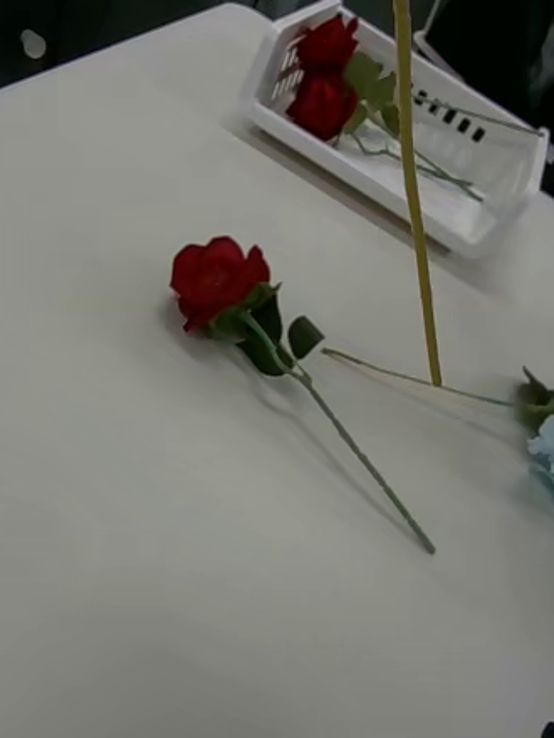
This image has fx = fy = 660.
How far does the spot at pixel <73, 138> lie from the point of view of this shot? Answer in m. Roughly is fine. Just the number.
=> 0.68
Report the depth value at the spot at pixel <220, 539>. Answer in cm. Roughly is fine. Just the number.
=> 44
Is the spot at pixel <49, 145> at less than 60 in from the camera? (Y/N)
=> Y.
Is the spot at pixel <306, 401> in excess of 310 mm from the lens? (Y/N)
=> Y.
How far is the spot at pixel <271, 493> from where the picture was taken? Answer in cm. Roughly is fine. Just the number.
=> 48
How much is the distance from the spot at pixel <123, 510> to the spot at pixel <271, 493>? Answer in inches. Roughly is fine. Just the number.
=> 4
